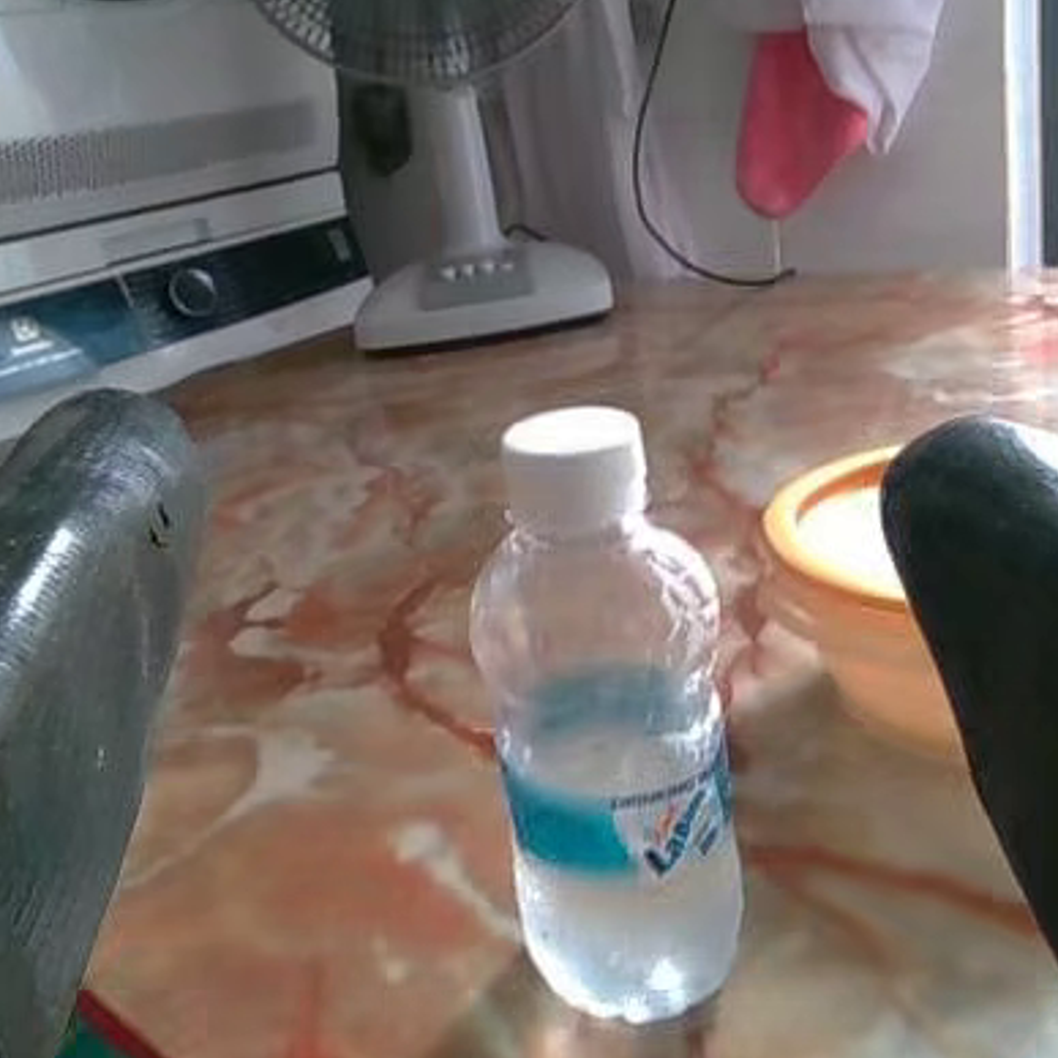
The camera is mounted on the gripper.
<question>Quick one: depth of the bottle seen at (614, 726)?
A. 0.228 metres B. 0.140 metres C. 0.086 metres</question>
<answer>A.</answer>
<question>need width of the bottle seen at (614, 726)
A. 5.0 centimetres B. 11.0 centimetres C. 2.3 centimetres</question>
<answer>A.</answer>
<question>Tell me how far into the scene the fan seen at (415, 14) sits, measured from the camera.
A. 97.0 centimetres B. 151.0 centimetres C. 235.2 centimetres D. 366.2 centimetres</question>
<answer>A.</answer>
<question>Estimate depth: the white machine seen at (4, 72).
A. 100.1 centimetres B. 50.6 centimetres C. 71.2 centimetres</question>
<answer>A.</answer>
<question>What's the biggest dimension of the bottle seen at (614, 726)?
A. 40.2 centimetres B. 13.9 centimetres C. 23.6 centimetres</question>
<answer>B.</answer>
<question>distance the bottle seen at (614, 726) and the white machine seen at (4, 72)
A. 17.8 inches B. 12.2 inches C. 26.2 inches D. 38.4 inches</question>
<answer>D.</answer>
